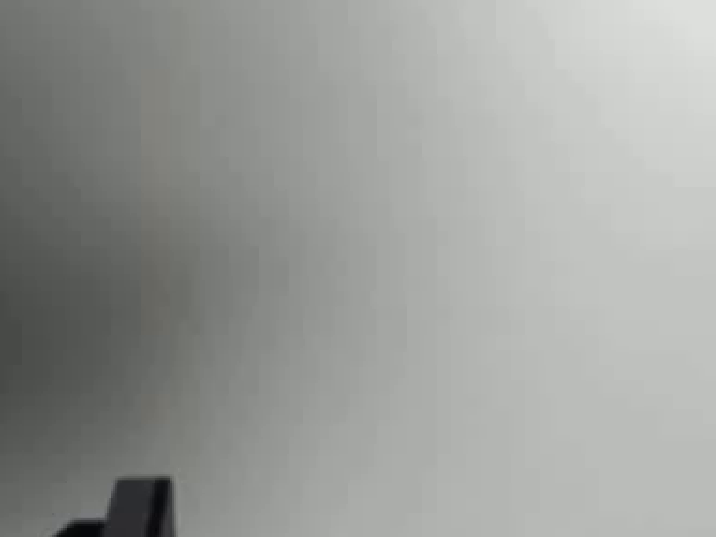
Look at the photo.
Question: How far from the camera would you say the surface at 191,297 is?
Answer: around 18.4 inches

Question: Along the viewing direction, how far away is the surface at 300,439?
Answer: around 18.8 inches

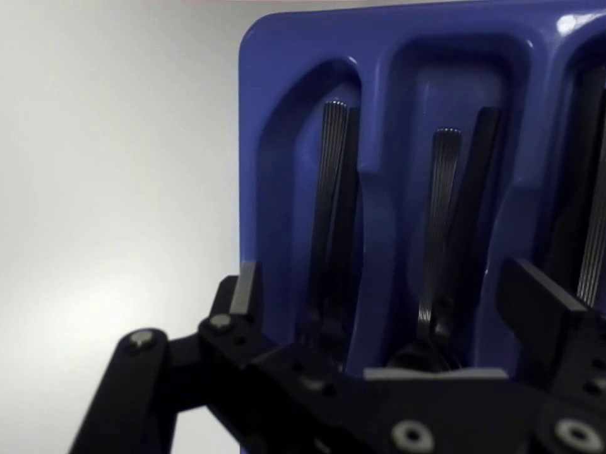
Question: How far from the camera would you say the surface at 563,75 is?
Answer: around 6.9 inches

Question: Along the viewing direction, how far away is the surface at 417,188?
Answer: around 9.6 inches

